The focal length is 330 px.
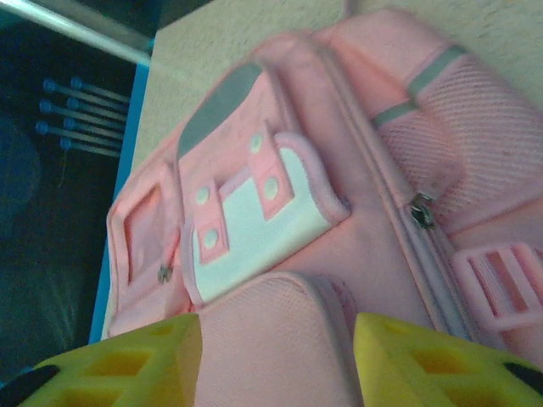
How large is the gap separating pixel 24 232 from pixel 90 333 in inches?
9.70

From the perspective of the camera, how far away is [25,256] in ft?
1.912

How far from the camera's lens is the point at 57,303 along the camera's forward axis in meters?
0.628

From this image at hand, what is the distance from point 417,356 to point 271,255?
99 mm

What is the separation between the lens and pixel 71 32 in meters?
0.562

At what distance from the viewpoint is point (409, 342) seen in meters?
0.072

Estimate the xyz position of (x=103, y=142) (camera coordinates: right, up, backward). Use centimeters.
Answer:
(-33.0, 12.5, -64.2)

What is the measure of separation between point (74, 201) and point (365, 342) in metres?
0.673

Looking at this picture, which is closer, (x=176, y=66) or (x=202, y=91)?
(x=202, y=91)

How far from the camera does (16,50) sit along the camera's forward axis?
1.745 ft

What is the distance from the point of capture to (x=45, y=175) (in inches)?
23.05

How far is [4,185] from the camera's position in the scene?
549mm

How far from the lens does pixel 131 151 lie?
2.112 feet

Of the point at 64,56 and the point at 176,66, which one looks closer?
the point at 176,66

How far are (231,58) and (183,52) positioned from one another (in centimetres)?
13.8

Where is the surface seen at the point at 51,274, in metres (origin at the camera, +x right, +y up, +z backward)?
(-0.414, -0.126, -0.615)

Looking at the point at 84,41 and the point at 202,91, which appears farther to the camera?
the point at 84,41

